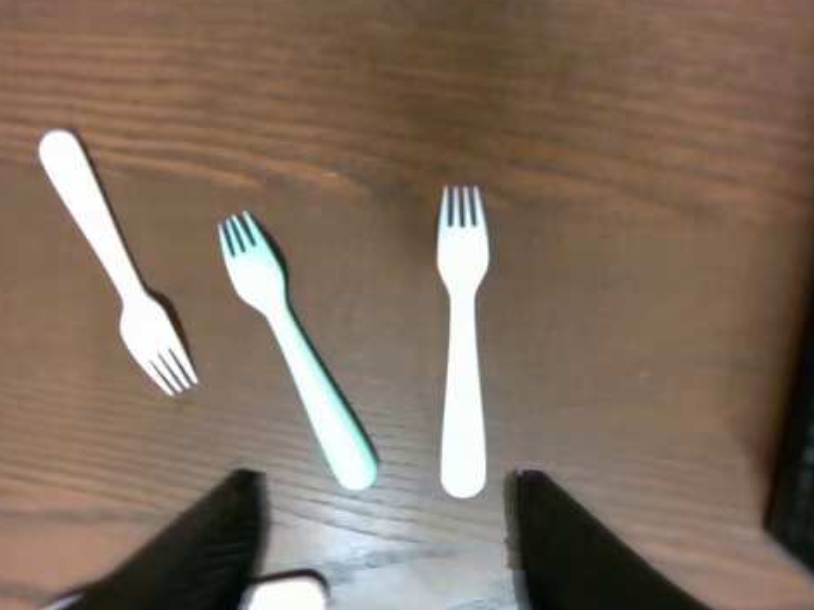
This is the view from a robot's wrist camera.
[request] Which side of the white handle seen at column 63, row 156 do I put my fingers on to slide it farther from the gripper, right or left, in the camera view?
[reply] right
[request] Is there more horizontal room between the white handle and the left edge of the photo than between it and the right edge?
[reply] no
